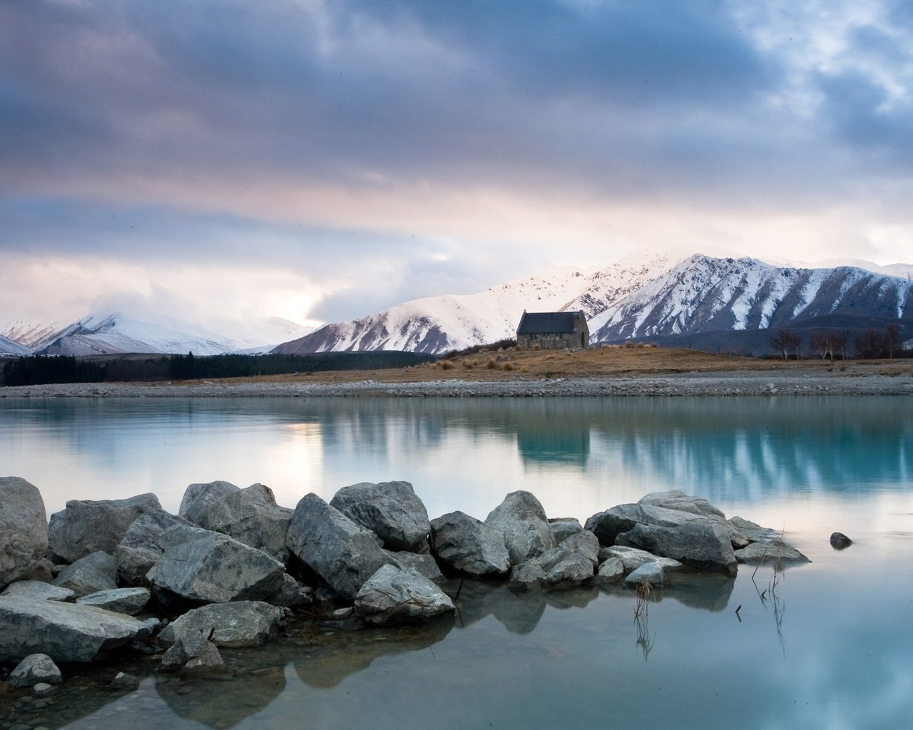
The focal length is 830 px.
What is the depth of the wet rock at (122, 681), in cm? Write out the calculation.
Opposite edges: (110, 682), (139, 682)
Physical size: about 23.5 cm
Size in the image = 139 - 110 = 29 px
Distance = focal length * physical size / size in the image = 830 * 23.5 / 29 = 672.6 cm
